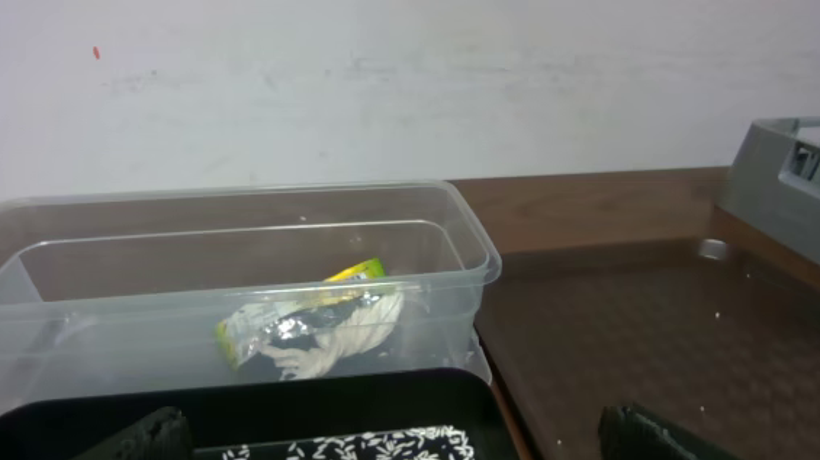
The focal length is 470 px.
(1) Could you tell me how far to the left or right the black tray at (261,415) is from the fingers?
A) left: 2.9 inches
B) right: 2.9 inches
Solution: A
(2) Could you tell me how far to the left or right the brown serving tray at (668,325) is from the fingers?
A) right: 8.6 inches
B) left: 8.6 inches
Solution: A
(3) 7 inches forward along the gripper axis — would that still leave it short of the brown serving tray at (668,325)?
A) Yes
B) No
Solution: A
(4) How far does the camera sit from the black tray at (261,415)?
A) 1.6 inches
B) 2.9 inches
C) 5.5 inches
D) 10.4 inches
Solution: D
